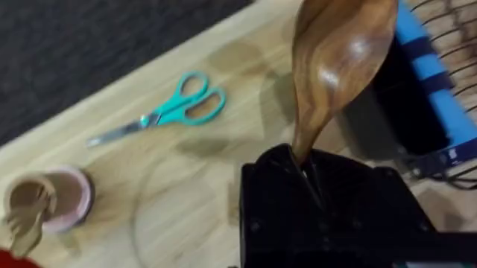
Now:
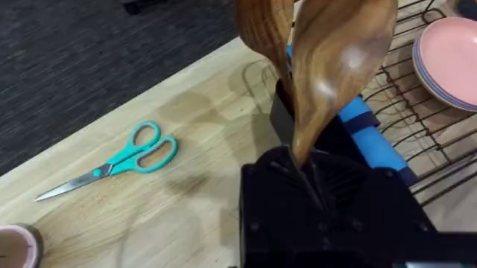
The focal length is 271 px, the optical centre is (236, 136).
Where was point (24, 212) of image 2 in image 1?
[76, 155]
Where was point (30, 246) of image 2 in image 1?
[84, 189]
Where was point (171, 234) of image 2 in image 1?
[218, 188]
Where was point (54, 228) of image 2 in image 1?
[106, 172]
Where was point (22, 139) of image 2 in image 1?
[54, 87]
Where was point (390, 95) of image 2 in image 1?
[463, 56]
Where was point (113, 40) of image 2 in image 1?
out of view
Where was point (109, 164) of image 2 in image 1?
[156, 115]
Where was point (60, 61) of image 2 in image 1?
[88, 8]
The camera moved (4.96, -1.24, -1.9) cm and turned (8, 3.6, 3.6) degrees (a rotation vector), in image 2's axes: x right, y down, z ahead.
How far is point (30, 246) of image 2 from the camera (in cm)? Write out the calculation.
In image 1: (84, 189)
Lens distortion: small
Without the rotation = (84, 189) rotated by (-8, -3.6, -3.6) degrees = (59, 244)
Parallax in x = 59 - 30 = 29 px
Pixels from centre = 59 - 236 = -177 px
Depth = (focal length * move right - pixels from centre * move ahead) / parallax = (271 * 4.96 - (-177) * (-1.9)) / 29 = (1344.16 - 336.3) / 29 = 1007.86 / 29 = 34.8 cm
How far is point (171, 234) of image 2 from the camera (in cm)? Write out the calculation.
In image 1: (218, 188)
Lens distortion: small
Without the rotation = (218, 188) rotated by (-8, -3.6, -3.6) degrees = (204, 231)
Parallax in x = 204 - 171 = 33 px
Pixels from centre = 204 - 236 = -32 px
Depth = (focal length * move right - pixels from centre * move ahead) / parallax = (271 * 4.96 - (-32) * (-1.9)) / 33 = (1344.16 - 60.8) / 33 = 1283.36 / 33 = 38.9 cm
